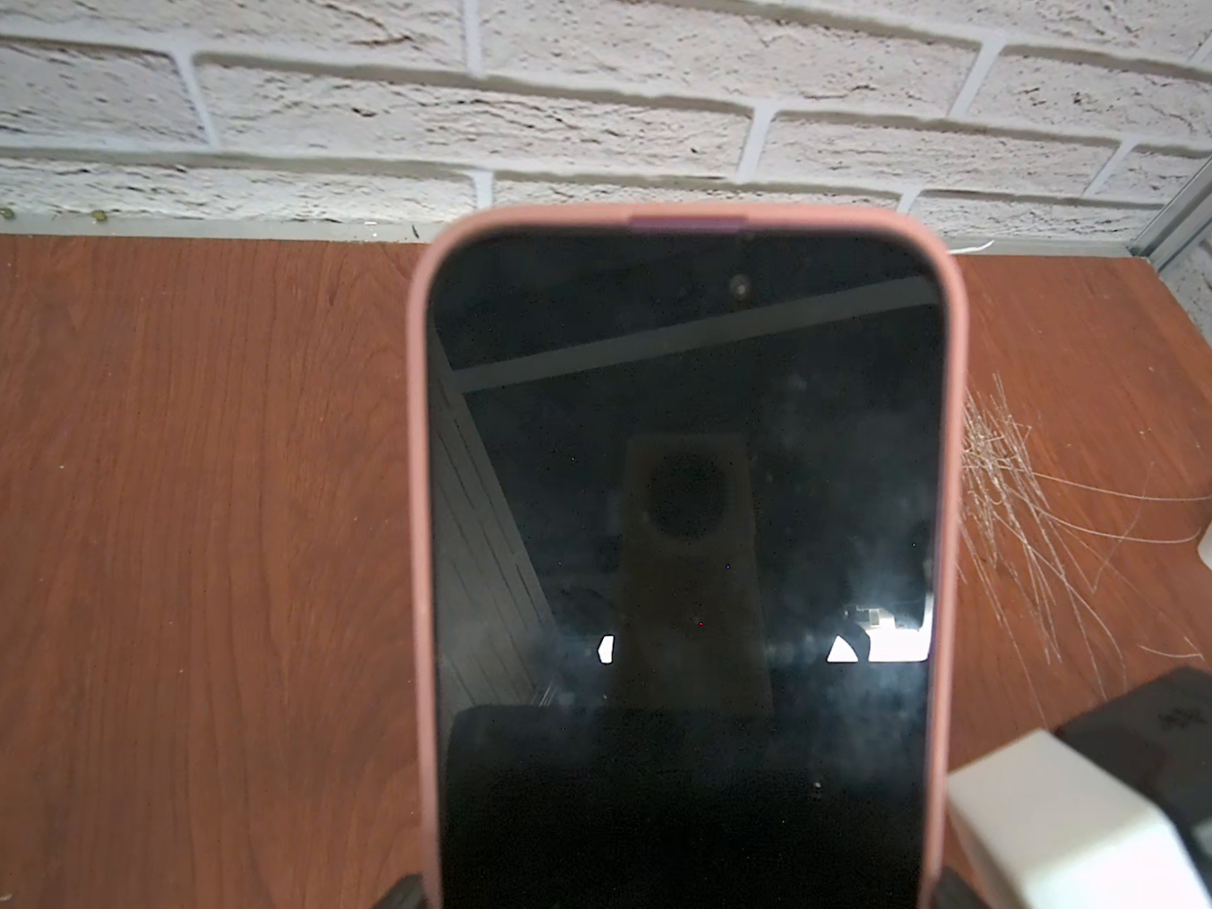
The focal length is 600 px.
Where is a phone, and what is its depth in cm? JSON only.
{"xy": [689, 381], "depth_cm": 8.1}
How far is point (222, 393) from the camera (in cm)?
28.6
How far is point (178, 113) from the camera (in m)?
0.300
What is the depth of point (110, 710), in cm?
22.3
